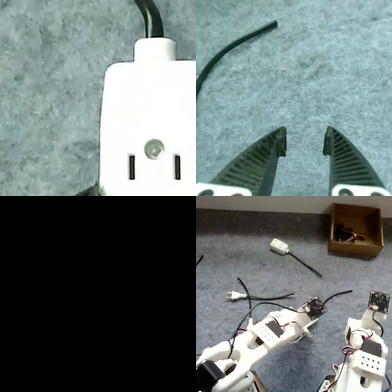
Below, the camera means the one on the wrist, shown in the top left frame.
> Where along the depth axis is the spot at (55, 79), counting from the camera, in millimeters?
149 mm
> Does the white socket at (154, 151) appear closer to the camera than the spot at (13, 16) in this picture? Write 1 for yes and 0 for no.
1
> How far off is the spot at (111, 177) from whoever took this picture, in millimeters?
115 mm
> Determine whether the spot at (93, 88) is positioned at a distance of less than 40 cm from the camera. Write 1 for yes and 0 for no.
1
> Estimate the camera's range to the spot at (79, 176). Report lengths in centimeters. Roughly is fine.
14 cm
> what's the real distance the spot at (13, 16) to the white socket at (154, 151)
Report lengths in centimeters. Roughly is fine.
7 cm
